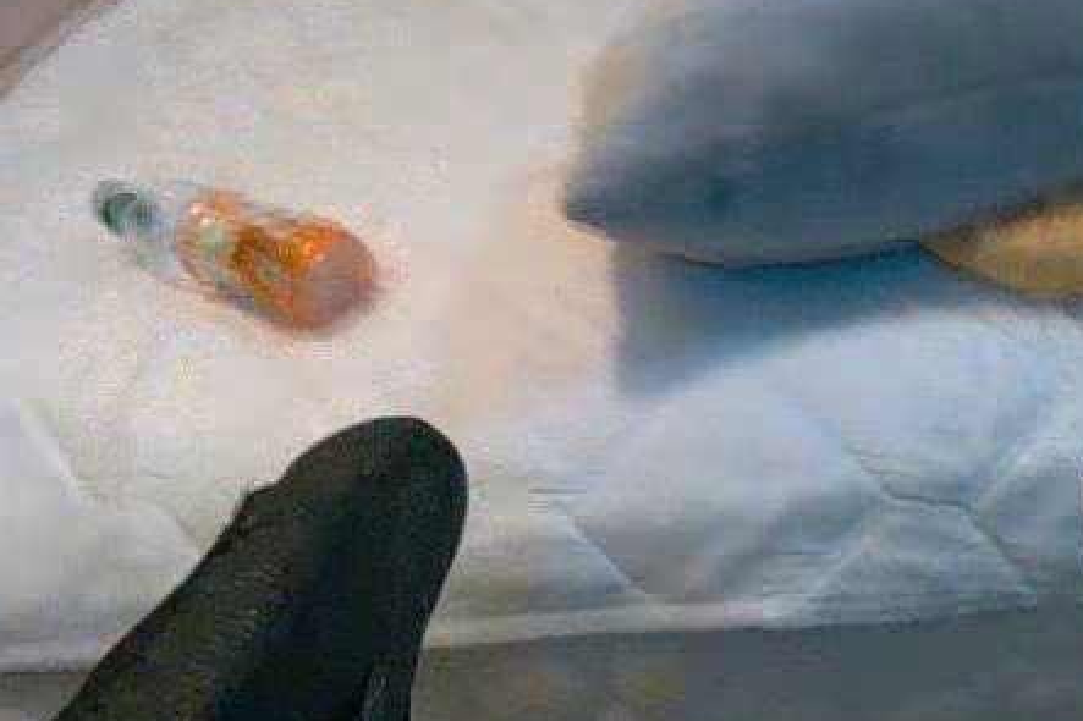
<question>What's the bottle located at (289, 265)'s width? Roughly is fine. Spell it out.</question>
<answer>Five centimetres</answer>
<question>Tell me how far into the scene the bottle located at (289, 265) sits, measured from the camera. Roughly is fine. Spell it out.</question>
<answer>Fifty centimetres</answer>
